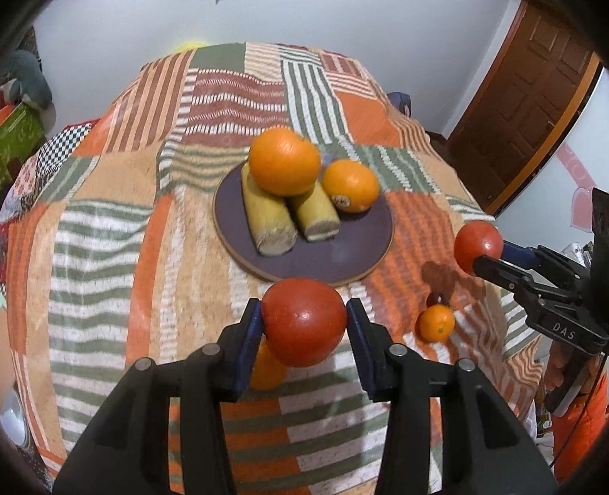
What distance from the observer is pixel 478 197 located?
159.2cm

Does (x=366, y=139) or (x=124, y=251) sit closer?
(x=124, y=251)

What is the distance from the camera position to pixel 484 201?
1.544 m

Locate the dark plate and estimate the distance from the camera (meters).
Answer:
(344, 250), 0.233 meters

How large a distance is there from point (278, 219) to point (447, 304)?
0.183 meters

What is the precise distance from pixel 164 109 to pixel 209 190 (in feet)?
0.690

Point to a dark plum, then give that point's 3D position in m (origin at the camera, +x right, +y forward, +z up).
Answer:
(438,299), at (0.129, 0.199, -0.051)

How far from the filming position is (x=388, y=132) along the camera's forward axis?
398mm

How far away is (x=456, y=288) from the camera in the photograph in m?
0.225

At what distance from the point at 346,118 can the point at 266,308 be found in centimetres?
40.4

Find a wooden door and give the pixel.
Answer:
[530, 103]

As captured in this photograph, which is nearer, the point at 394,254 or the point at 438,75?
the point at 394,254

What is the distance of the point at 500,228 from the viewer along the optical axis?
39.29 inches

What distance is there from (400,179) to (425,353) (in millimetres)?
239

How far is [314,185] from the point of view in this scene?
23.4 centimetres

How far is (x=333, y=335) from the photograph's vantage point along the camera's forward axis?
0.101 m

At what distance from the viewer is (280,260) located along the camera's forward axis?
0.209 metres

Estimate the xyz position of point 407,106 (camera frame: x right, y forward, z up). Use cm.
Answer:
(63.9, 118.5, 87.3)

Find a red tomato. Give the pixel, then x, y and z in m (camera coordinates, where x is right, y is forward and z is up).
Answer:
(304,321), at (0.000, 0.098, -0.031)

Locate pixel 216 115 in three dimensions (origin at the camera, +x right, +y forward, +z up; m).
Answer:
(-0.139, 0.314, 0.208)

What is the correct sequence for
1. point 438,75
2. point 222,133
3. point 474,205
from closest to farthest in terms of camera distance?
point 222,133 < point 474,205 < point 438,75
